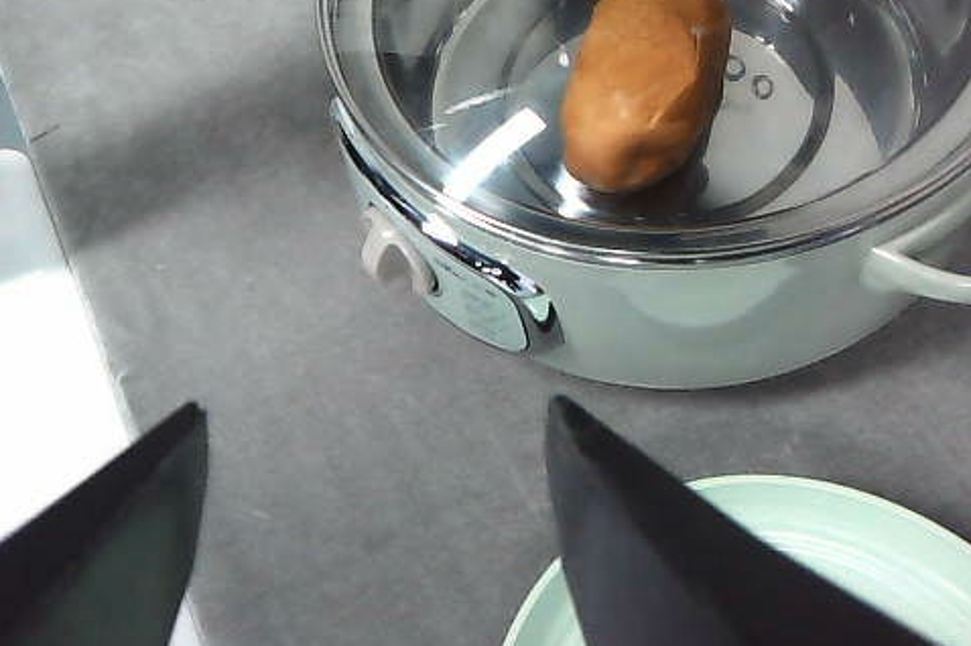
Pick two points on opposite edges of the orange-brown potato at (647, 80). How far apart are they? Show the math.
Physical span ≈ 5.4 cm
Endpoints: (578, 58), (717, 104)
Span in the image = √((717 − 578)² + (104 − 58)²) = 146 px
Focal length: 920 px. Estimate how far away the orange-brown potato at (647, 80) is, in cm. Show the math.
Distance = focal length × physical span / span in the image = 920 × 5.4 / 146 = 34.0 cm
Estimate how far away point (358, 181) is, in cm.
34.2
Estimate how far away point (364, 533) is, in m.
0.383
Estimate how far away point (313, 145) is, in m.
0.479
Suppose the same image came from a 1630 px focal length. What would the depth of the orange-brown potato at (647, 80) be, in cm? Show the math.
Distance = focal length × physical span / span in the image = 1630 × 5.4 / 146 = 60.3 cm
